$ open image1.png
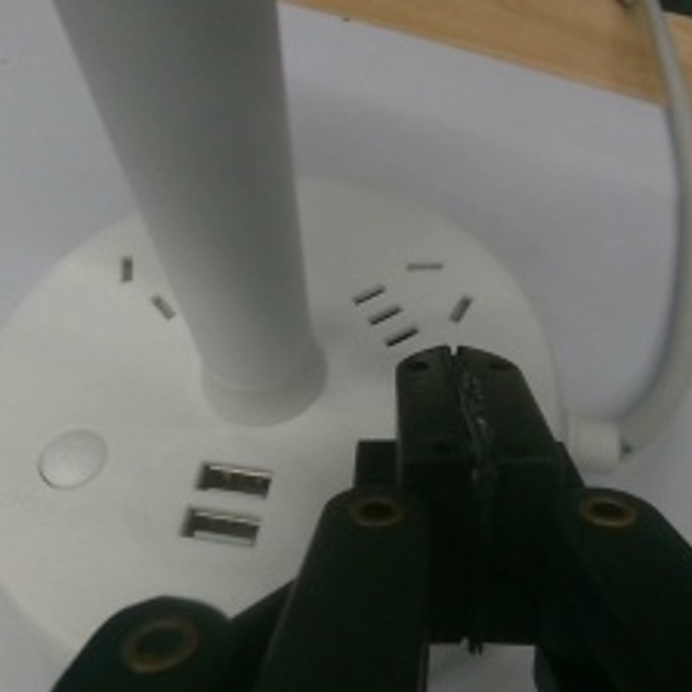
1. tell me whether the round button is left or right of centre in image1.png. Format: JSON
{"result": "left"}
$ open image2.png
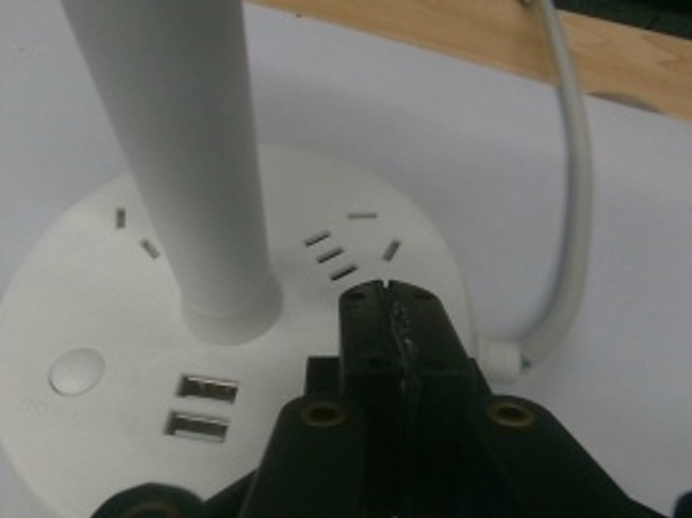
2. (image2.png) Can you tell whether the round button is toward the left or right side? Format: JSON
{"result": "left"}
